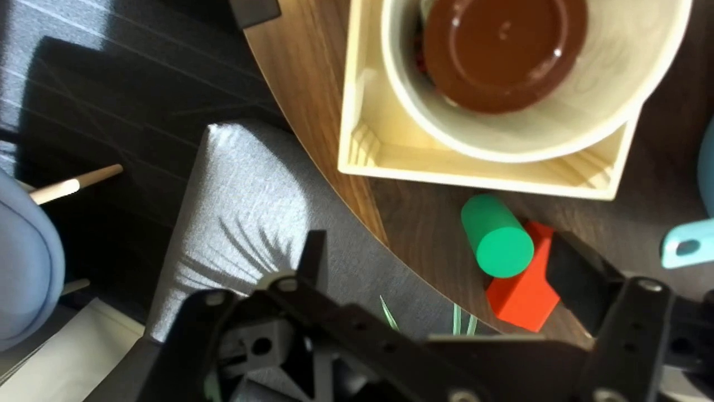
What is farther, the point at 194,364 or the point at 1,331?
the point at 1,331

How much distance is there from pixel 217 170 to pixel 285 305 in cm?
92.5

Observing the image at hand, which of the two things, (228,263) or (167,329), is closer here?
(228,263)

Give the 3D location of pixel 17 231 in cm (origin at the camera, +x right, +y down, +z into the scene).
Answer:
(-88.3, 7.4, 105.8)

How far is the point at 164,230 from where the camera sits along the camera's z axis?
4.860 feet

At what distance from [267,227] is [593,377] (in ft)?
3.10

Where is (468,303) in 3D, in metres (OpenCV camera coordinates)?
(0.076, 0.070, 0.285)

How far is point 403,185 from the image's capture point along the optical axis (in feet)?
0.86

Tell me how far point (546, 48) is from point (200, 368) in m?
0.12

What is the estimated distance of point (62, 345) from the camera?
143.1 centimetres

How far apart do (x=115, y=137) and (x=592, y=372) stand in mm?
1603

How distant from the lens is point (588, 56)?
6.20 inches

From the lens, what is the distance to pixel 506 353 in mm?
91

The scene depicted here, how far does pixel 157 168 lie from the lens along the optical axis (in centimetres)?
141.3

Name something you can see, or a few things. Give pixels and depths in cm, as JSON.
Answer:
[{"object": "red block", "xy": [527, 295], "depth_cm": 24.3}]

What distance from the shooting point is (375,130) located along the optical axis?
0.25 metres

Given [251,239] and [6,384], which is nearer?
[251,239]

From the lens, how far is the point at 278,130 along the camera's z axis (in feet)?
3.48
